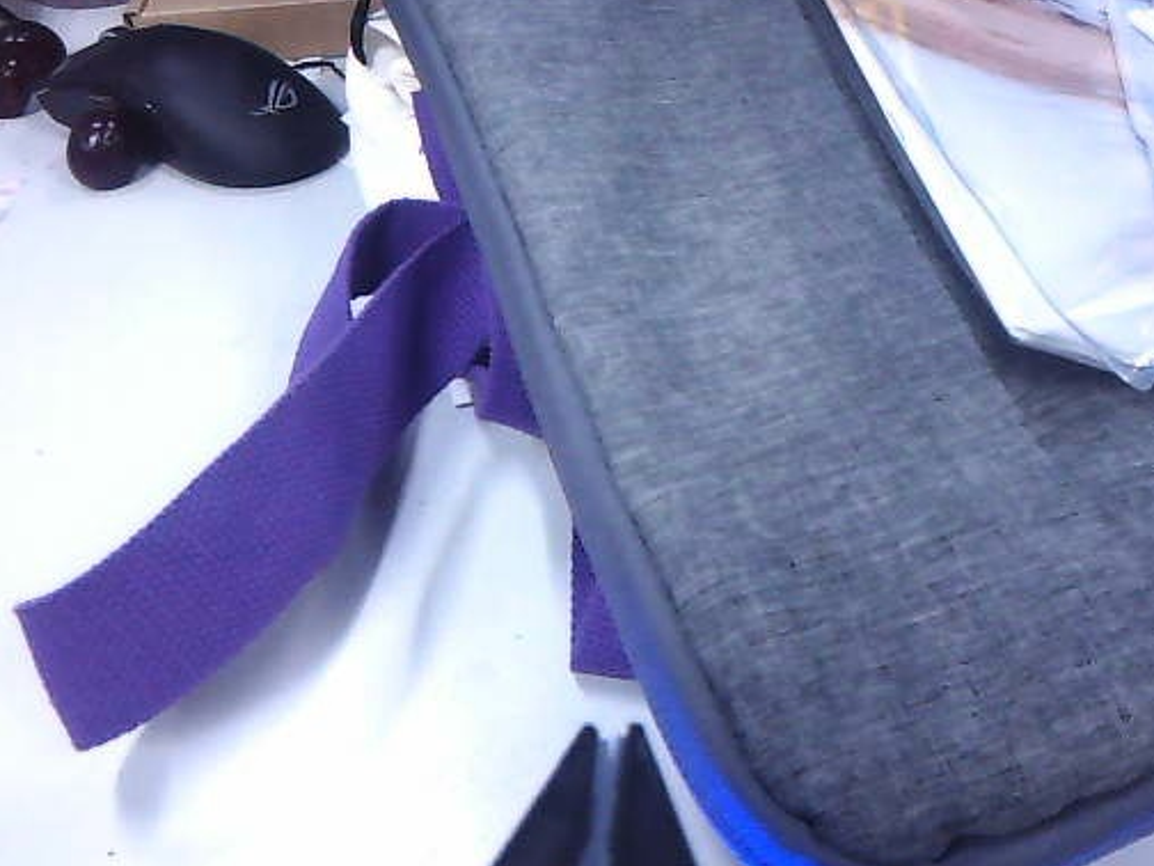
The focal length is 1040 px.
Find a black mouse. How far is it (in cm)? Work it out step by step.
Position in the image: (193, 99)
Edges: (44, 106), (333, 106)
Span in the image = 333 - 44 = 289 px
Actual span ≈ 11.2 cm
Depth = focal length · actual span / span in the image = 1040 · 11.2 / 289 = 40.3 cm
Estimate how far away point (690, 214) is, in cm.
21.4
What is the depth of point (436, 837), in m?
0.197
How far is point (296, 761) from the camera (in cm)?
20.9
